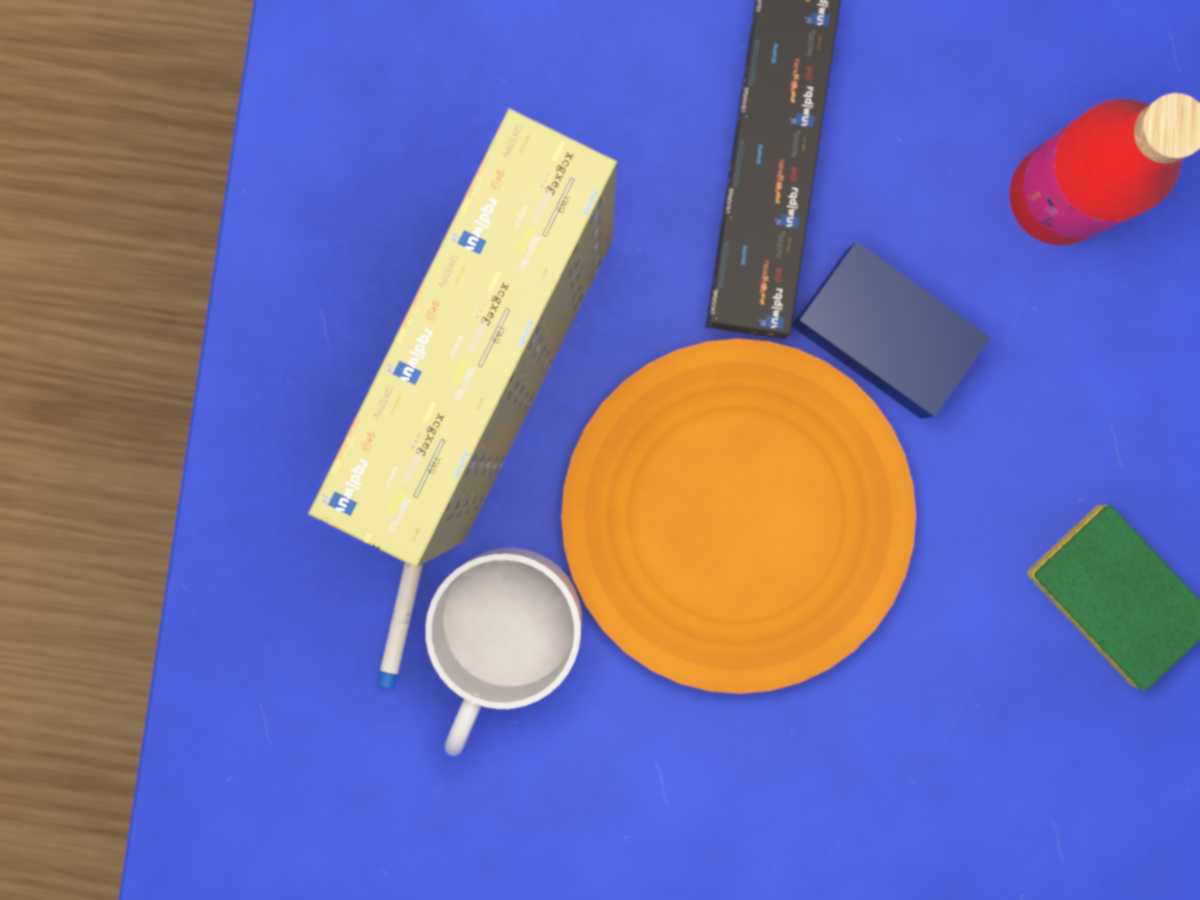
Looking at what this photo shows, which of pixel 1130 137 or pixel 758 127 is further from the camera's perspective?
pixel 758 127

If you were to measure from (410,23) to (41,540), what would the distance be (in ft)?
3.649

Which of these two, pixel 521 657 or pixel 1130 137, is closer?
pixel 1130 137

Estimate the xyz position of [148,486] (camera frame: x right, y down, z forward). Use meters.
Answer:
(-0.479, 0.039, 2.094)

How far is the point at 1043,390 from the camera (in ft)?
3.775

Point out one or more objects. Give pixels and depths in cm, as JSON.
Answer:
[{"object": "plate", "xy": [738, 516], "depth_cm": 114.6}, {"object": "pen", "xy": [399, 626], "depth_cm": 113.9}]

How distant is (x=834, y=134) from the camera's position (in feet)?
3.779

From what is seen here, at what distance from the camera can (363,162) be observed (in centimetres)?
115.2

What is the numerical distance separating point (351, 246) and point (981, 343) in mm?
366

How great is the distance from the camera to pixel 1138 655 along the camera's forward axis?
1.125 metres

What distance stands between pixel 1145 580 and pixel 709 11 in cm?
41.3

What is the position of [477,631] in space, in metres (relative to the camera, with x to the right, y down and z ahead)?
(-0.071, 0.105, 1.145)

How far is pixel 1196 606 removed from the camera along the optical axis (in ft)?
3.690

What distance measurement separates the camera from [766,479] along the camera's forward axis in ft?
3.760

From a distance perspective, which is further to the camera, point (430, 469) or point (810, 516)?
point (810, 516)

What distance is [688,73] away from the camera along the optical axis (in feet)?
3.780

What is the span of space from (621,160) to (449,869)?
424mm

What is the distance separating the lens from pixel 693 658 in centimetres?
113.2
